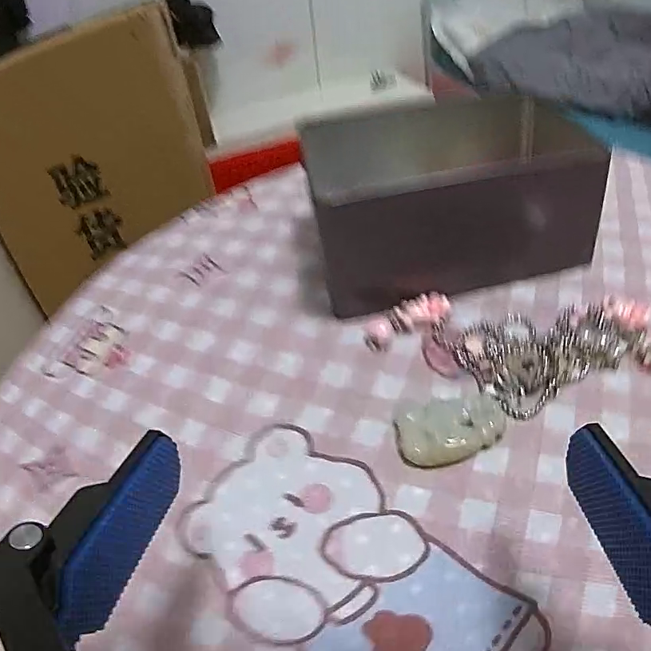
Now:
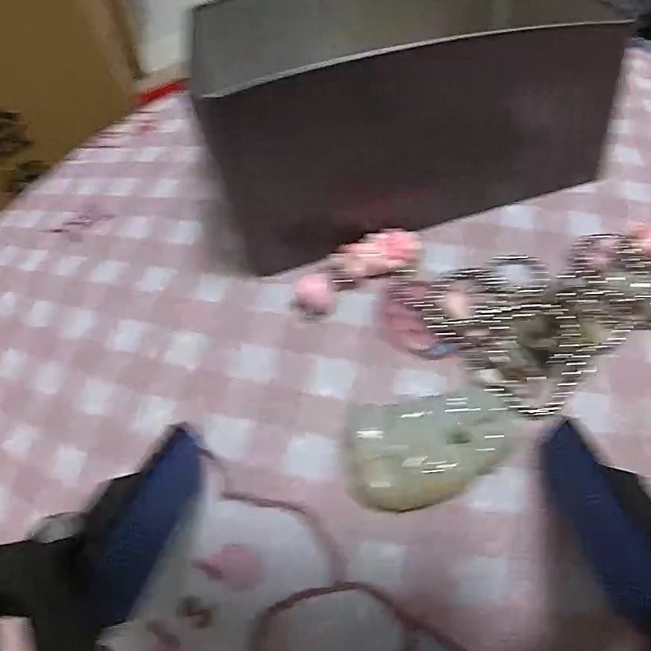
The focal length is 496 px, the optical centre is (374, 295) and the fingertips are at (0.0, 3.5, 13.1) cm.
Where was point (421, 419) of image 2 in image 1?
[445, 414]
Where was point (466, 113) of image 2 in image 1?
[489, 222]
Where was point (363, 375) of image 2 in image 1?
[409, 386]
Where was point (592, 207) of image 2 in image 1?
[577, 284]
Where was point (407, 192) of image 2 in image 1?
[447, 270]
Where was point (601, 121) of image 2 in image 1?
[592, 225]
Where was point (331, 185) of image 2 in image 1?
[395, 264]
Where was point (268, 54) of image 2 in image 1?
[358, 169]
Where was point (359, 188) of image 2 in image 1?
[414, 266]
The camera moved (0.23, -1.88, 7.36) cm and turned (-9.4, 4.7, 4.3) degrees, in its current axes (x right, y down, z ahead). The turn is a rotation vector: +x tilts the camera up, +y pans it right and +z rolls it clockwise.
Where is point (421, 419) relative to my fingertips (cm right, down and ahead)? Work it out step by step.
Match in image 1: (445, 414)
Lens distortion: small
Without the rotation = (445, 414) rotated by (9.4, -4.7, -4.3) degrees = (408, 326)
Shift in y = 326 − 419 = -93 px
Pixels from centre = 326 − 295 = 31 px
Depth = (focal length × move down − pixels from centre × move ahead) / shift = (496 × (-1.88) − 31 × 7.36) / (-93) = (-932.48 − 228.16) / (-93) = -1160.64 / (-93) = 12.5 cm
Right of the camera = (x − centre x) × depth / focal length = (421 − 374) × 12.5 / 496 = 1.2 cm
Down from the camera = (y − centre y) × depth / focal length = (419 − 295) × 12.5 / 496 = 3.1 cm
From the fingertips = (right, down, depth) − fingertips = (1.2, 3.1, 12.5) − (0.0, 3.5, 13.1) = (1.2, -0.4, -0.6) cm
Would closing now pinch that exact spot? yes
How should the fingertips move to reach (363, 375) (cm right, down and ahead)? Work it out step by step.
Match in image 1: (409, 386)
Lens distortion: small
Without the rotation = (409, 386) rotated by (9.4, -4.7, -4.3) degrees = (372, 302)
Shift in y = 302 − 375 = -73 px
Pixels from centre = 302 − 295 = 7 px
Depth = (focal length × move down − pixels from centre × move ahead) / shift = (496 × (-1.88) − 7 × 7.36) / (-73) = (-932.48 − 51.52) / (-73) = -984 / (-73) = 13.5 cm
Right of the camera = (x − centre x) × depth / focal length = (363 − 374) × 13.5 / 496 = -0.3 cm
Down from the camera = (y − centre y) × depth / focal length = (375 − 295) × 13.5 / 496 = 2.2 cm
From the fingertips = (right, down, depth) − fingertips = (-0.3, 2.2, 13.5) − (0.0, 3.5, 13.1) = (-0.3, -1.3, 0.4) cm
Would closing now pinch that exact spot? maybe
